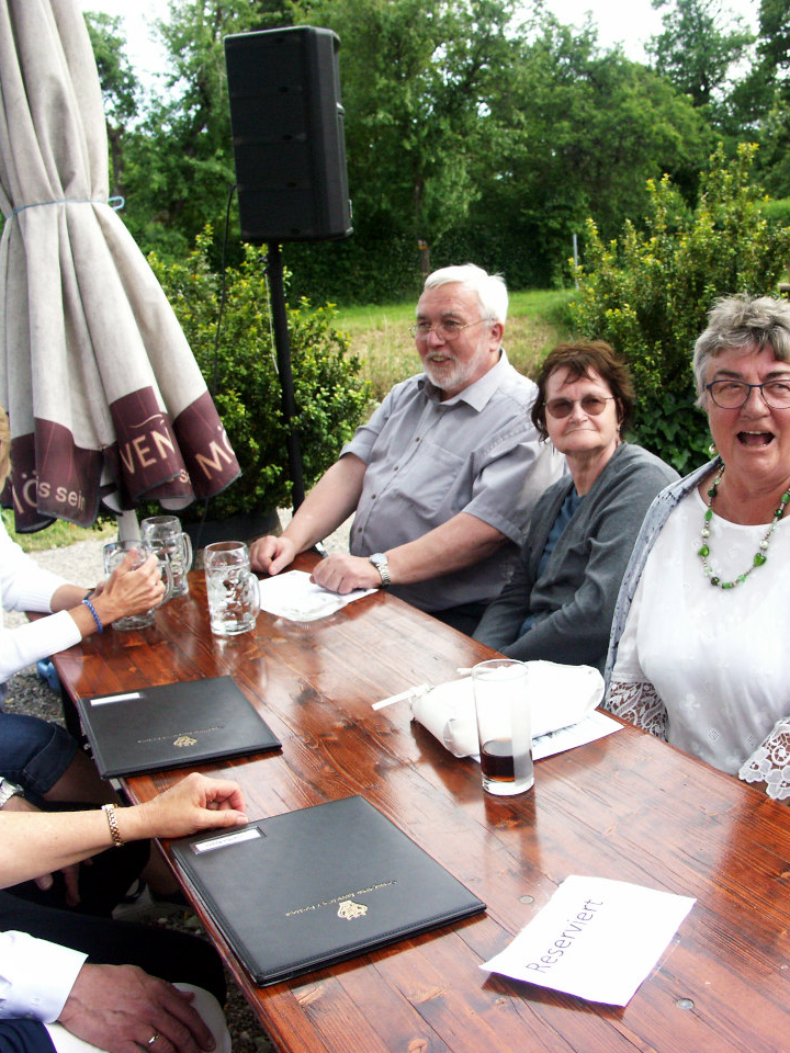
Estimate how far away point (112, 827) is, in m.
1.342
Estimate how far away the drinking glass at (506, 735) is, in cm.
144.6
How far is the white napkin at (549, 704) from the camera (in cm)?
176.3
